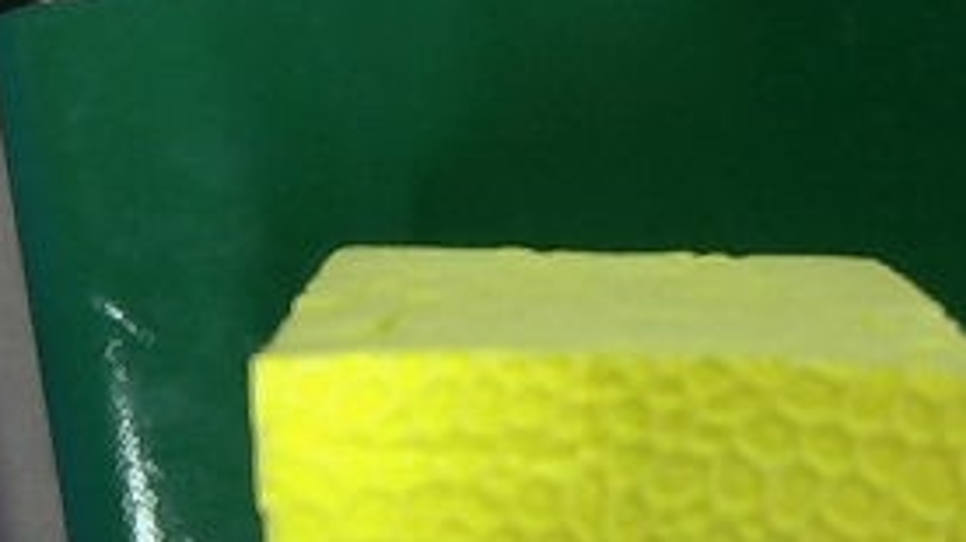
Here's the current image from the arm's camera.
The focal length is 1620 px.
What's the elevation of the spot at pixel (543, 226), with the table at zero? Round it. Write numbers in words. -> three inches
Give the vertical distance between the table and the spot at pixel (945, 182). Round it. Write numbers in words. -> three inches
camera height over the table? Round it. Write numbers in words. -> eleven inches
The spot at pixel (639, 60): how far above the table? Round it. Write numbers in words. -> three inches
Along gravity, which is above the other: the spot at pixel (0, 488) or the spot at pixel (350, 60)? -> the spot at pixel (350, 60)
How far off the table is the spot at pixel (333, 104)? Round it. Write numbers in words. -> three inches
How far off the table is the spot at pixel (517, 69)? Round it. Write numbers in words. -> three inches
